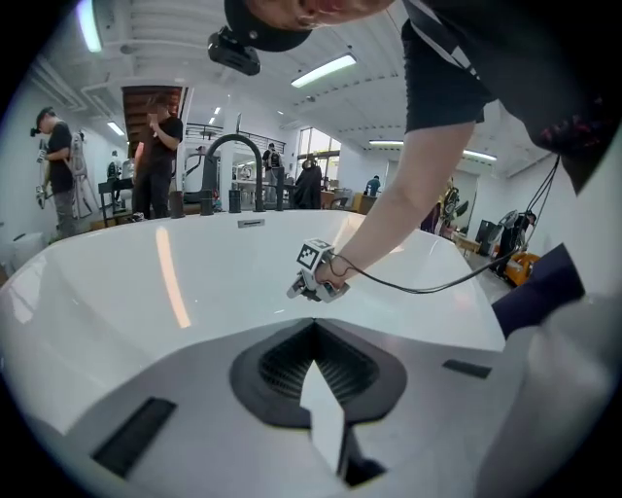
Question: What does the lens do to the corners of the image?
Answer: It leaves them dark.

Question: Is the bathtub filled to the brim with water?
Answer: No, the tub is not filled to the brim.

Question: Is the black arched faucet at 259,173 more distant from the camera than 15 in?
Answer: Yes.

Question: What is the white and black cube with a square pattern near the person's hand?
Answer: It is a cube-shaped visual marker, attached near the hand.

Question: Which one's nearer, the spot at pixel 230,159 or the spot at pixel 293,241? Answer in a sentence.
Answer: The spot at pixel 293,241 is closer.

